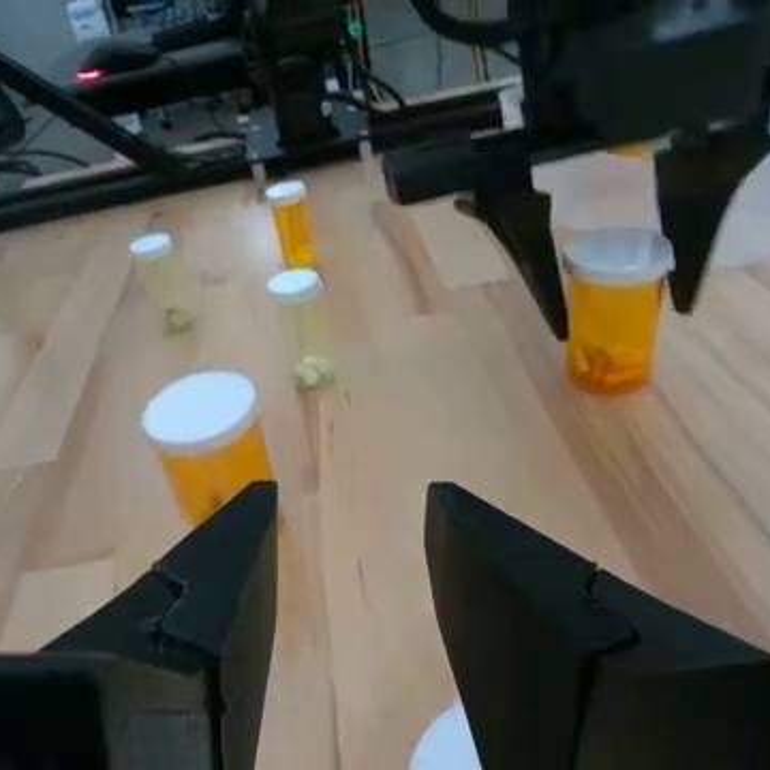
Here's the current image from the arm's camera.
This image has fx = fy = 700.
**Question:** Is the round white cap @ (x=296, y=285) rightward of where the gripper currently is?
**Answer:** No

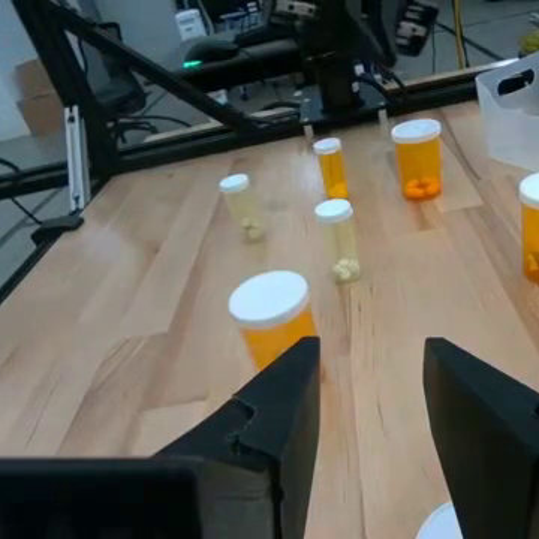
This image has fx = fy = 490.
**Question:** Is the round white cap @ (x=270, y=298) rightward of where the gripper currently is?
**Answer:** No

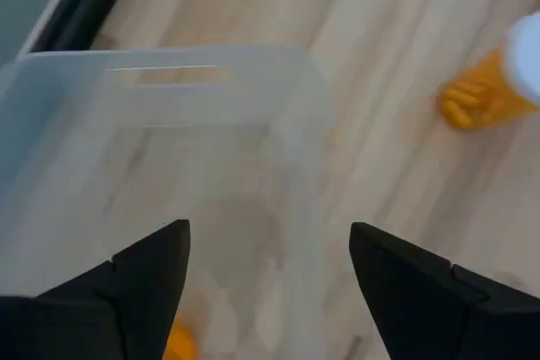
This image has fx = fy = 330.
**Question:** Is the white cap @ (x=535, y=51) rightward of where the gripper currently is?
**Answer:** Yes

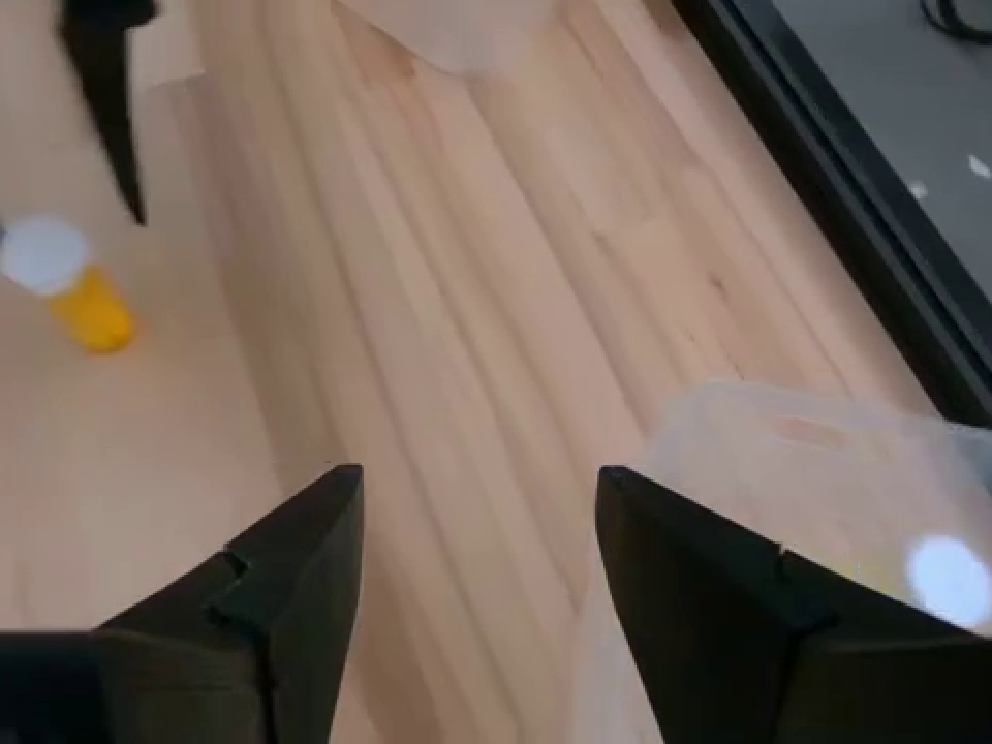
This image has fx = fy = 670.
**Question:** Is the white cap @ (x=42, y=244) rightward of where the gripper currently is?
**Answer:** No

